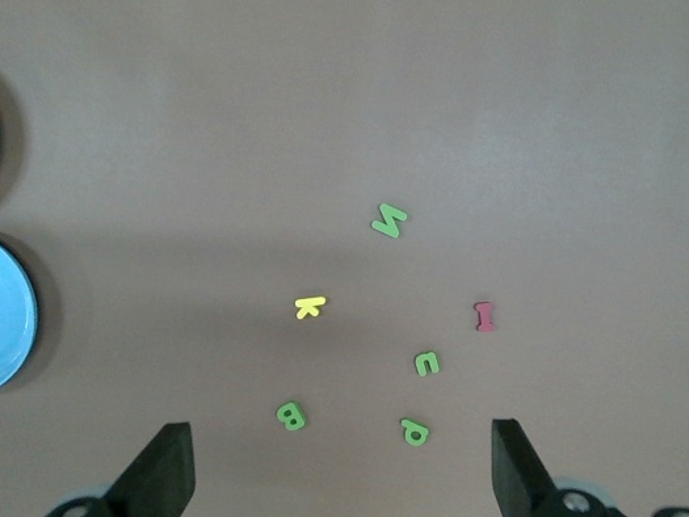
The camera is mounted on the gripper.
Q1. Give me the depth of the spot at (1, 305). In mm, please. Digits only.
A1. 615

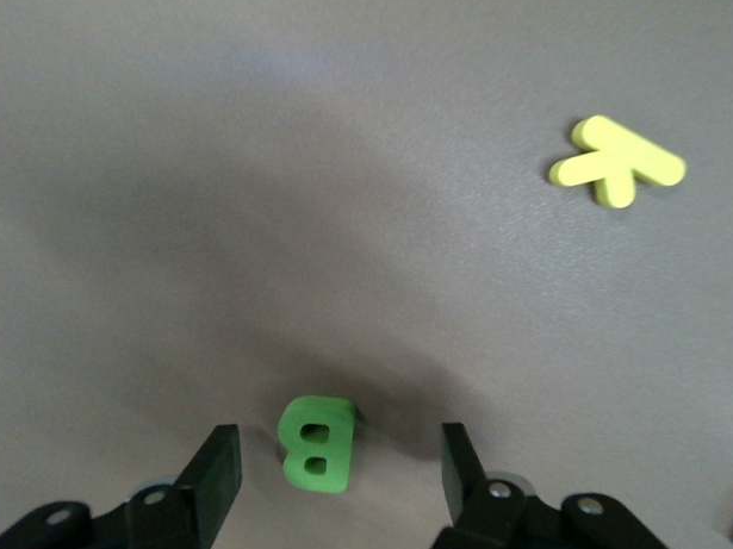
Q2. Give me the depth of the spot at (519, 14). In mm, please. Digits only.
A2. 136

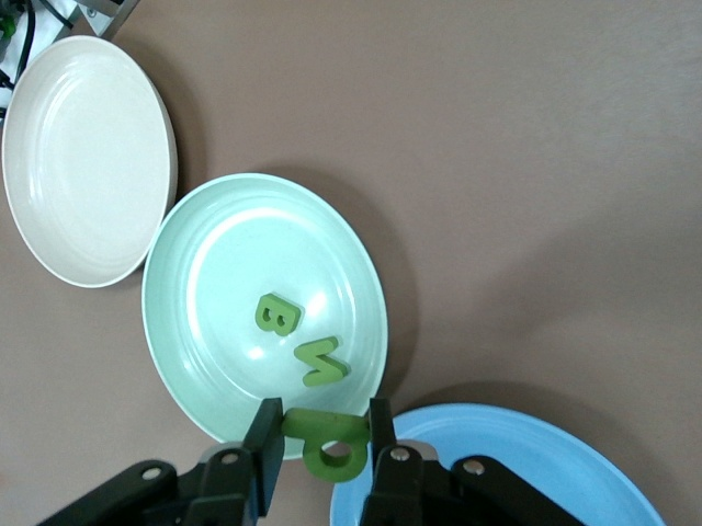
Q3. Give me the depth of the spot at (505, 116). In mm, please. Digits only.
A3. 241

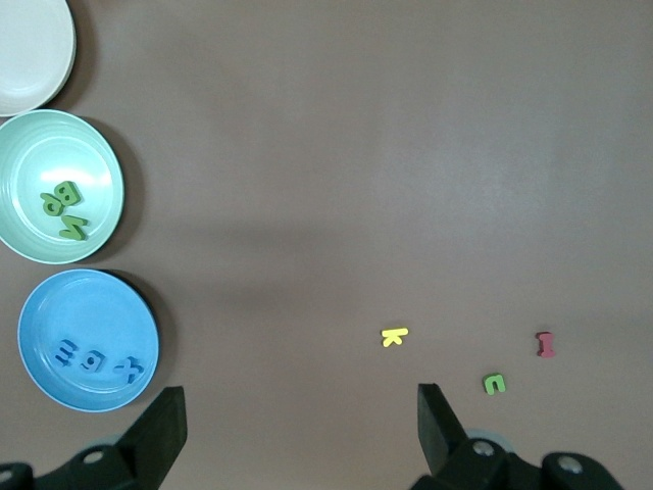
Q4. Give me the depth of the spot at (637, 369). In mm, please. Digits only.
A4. 497

